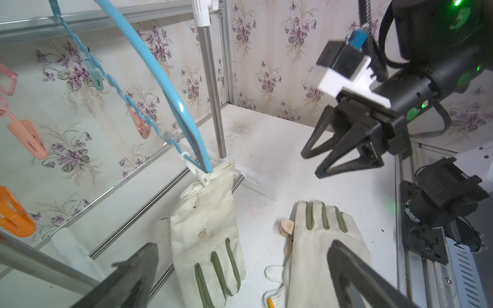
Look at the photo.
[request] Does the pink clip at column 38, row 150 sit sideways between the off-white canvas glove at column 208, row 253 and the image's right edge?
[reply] No
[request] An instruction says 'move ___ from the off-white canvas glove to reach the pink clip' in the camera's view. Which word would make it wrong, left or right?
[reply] Right
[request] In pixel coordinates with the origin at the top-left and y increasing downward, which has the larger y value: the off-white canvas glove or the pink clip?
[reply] The off-white canvas glove
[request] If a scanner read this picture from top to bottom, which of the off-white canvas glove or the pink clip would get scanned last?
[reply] The off-white canvas glove
